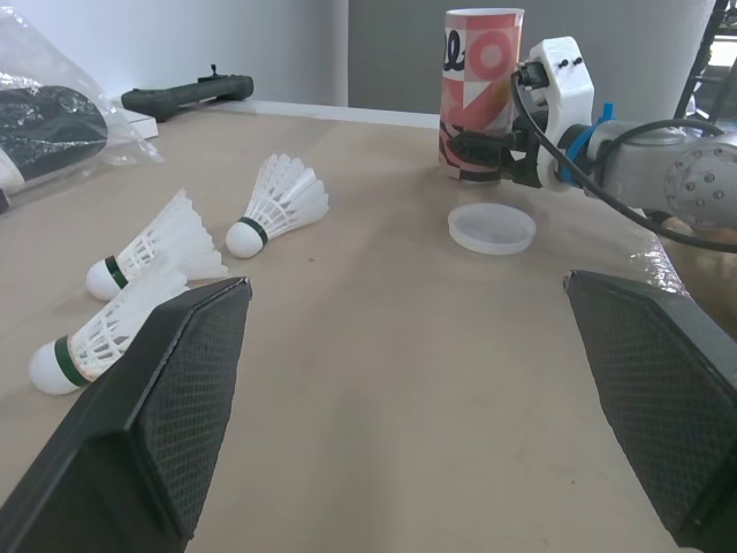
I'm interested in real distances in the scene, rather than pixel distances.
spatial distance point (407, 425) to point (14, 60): 0.554 meters
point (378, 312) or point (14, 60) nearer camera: Point (378, 312)
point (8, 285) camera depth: 0.304 meters
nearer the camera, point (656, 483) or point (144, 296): Point (656, 483)
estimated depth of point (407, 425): 0.206 meters
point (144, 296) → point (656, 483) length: 0.249 meters
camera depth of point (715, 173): 0.286 meters
